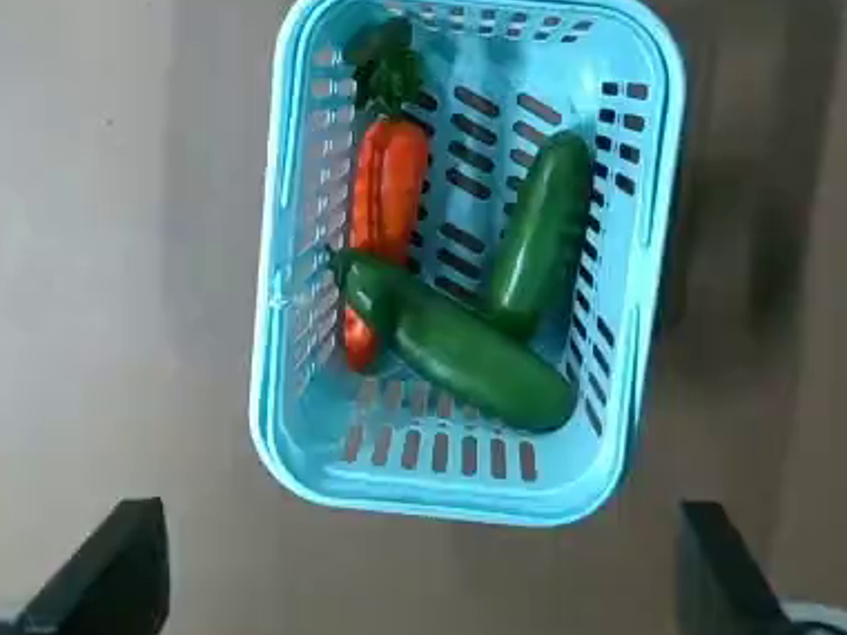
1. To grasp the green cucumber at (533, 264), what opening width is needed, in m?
0.048 metres.
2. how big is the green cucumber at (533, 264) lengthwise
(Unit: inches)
5.2 inches.
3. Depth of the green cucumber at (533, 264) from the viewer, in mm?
538 millimetres.
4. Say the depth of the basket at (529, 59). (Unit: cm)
56.2 centimetres.
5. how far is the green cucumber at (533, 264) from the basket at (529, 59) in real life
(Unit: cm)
13.4 centimetres.
